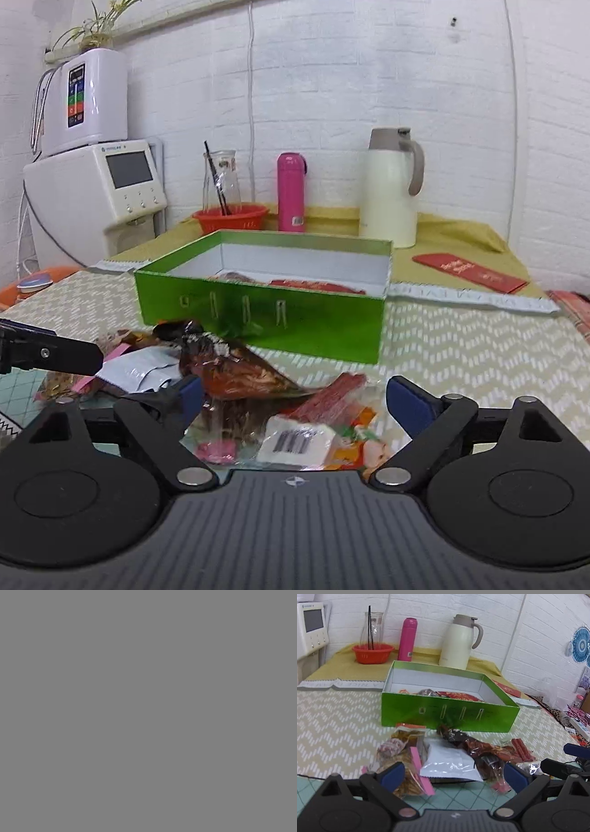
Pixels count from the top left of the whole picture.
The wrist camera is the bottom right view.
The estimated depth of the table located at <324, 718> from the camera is 10.5in.
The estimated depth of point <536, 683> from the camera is 38.9in.
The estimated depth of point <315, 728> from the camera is 9.3in.
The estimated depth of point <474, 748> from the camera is 9.0in.
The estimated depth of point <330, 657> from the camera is 25.5in.
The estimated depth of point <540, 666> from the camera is 36.1in.
